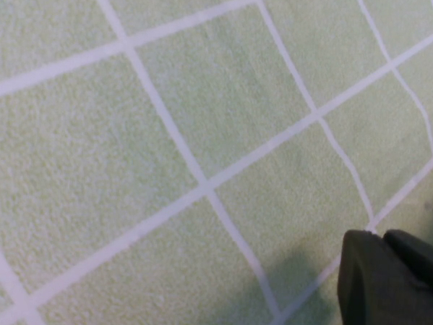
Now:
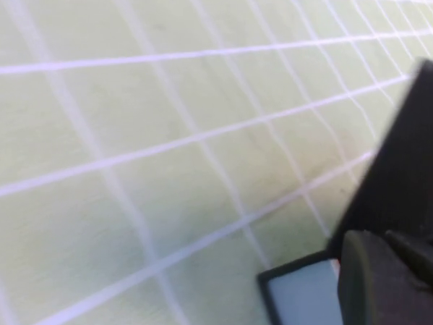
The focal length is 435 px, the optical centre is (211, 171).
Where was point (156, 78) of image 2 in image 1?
[128, 88]
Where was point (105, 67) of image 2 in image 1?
[24, 92]
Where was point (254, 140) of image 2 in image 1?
[298, 161]
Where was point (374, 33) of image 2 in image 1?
out of view
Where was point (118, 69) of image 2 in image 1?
[52, 88]
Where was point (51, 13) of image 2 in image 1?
out of view
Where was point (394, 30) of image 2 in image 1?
out of view
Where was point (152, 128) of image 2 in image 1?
[121, 196]
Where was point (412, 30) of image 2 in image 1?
out of view
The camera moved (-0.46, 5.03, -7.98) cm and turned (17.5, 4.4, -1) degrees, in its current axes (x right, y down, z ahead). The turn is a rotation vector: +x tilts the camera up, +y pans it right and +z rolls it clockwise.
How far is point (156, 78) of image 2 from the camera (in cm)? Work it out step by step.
In image 1: (128, 88)
Lens distortion: small
Corrected for the turn = (128, 88) rotated by (-17.5, -4.4, 1) degrees = (94, 220)
Parallax in y = 220 − 78 = 142 px
Pixels from centre = 220 − 171 = 49 px
Depth = (focal length × move down − pixels from centre × move ahead) ÷ parallax = (435 × 5.03 − 49 × (-7.98)) ÷ 142 = (2188.05 − (-391.02)) ÷ 142 = 2579.07 ÷ 142 = 18.2 cm
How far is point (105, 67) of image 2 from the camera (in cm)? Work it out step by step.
In image 1: (24, 92)
Lens distortion: small
Corrected for the turn = (24, 92) rotated by (-17.5, -4.4, 1) degrees = (-15, 222)
Parallax in y = 222 − 67 = 155 px
Pixels from centre = 222 − 171 = 51 px
Depth = (focal length × move down − pixels from centre × move ahead) ÷ parallax = (435 × 5.03 − 51 × (-7.98)) ÷ 155 = (2188.05 − (-406.98)) ÷ 155 = 2595.03 ÷ 155 = 16.7 cm
